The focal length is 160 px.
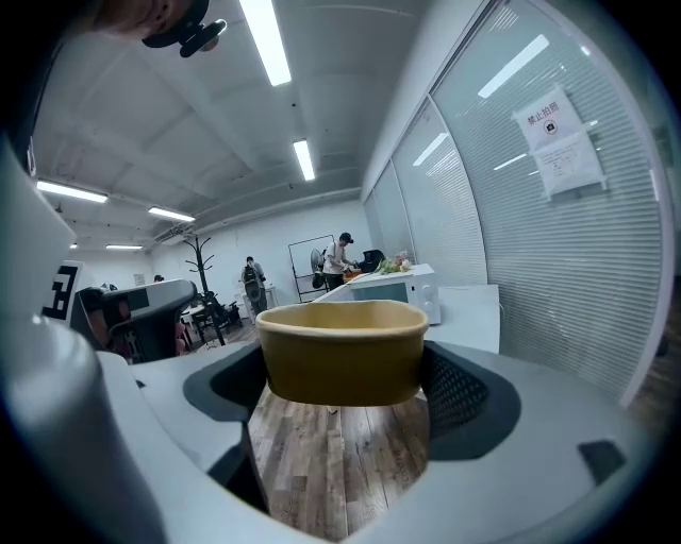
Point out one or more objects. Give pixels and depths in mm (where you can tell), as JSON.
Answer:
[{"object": "container", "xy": [343, 352]}, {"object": "microwave", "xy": [397, 288], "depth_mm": 848}]

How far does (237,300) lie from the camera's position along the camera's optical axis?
189.52 inches

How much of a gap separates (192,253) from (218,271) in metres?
1.350

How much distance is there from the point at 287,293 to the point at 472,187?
5072 millimetres

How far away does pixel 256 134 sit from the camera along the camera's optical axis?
2524 millimetres

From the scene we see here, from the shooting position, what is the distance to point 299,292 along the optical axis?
4.949 metres

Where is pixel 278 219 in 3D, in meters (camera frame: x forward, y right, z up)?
(4.841, -2.025, 1.589)

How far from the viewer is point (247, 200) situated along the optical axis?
445.7 centimetres

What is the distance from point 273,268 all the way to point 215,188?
3.156 m

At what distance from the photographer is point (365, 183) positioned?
374.5 cm

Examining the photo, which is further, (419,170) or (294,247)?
(294,247)

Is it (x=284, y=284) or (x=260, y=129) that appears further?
(x=284, y=284)

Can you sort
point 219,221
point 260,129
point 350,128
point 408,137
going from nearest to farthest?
point 408,137, point 260,129, point 350,128, point 219,221

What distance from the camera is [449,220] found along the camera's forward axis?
140.3 cm

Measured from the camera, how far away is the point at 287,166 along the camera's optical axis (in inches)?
155.61

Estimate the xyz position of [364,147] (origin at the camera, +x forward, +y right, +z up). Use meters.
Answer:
(2.983, 0.498, 2.644)

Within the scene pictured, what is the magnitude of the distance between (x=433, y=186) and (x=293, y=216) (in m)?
4.278

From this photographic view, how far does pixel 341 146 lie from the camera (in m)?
3.476
